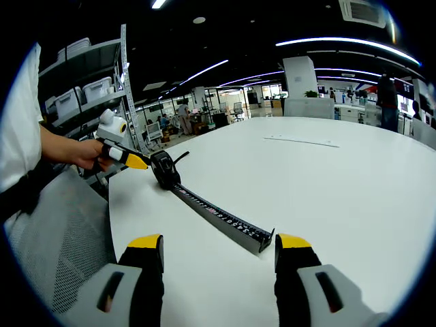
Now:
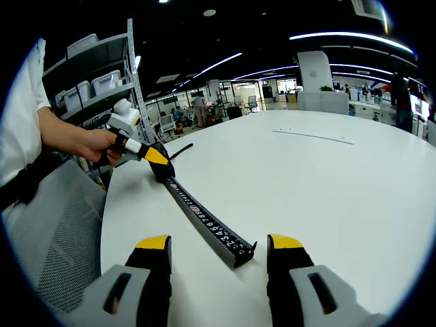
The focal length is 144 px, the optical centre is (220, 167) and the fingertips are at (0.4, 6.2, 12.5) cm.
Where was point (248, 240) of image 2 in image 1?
[266, 230]
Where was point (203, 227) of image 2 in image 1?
[223, 224]
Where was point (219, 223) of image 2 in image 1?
[237, 220]
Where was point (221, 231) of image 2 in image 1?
[240, 225]
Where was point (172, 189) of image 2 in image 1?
[182, 194]
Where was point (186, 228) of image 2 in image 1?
[205, 228]
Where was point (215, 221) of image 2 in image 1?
[233, 218]
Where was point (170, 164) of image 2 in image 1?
[176, 171]
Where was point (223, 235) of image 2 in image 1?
[244, 228]
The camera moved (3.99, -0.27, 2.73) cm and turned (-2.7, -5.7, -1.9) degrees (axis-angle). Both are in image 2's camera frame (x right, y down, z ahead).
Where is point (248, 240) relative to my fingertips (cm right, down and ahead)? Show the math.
Same point in image 1: (266, 230)
Lens distortion: small
Without the rotation = (266, 230) rotated by (2.7, 5.7, 1.9) degrees = (279, 226)
Disparity in x = 279 − 248 = 31 px
Pixels from centre = 279 − 220 = 59 px
Depth = (focal length × move right − pixels from centre × move ahead) / disparity = (144 × 3.99 − 59 × 2.73) / 31 = (574.56 − 161.07) / 31 = 413.49 / 31 = 13.3 cm
Right of the camera ≈ 2.9 cm
Down from the camera ≈ 7.5 cm
Offset = (right, down, depth) − fingertips = (2.9, 7.5, 13.3) − (0.4, 6.2, 12.5) = (2.5, 1.3, 0.8) cm
Would closing now pinch that exact spot? maybe
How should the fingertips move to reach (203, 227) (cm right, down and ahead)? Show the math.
Same point in image 1: (223, 224)
Lens distortion: small
Without the rotation = (223, 224) rotated by (2.7, 5.7, 1.9) degrees = (235, 217)
Disparity in x = 235 − 203 = 32 px
Pixels from centre = 235 − 220 = 15 px
Depth = (focal length × move right − pixels from centre × move ahead) / disparity = (144 × 3.99 − 15 × 2.73) / 32 = (574.56 − 40.95) / 32 = 533.61 / 32 = 16.7 cm
Right of the camera ≈ -2.1 cm
Down from the camera ≈ 7.4 cm
Offset = (right, down, depth) − fingertips = (-2.1, 7.4, 16.7) − (0.4, 6.2, 12.5) = (-2.5, 1.2, 4.2) cm
Would closing now pinch that exact spot? no
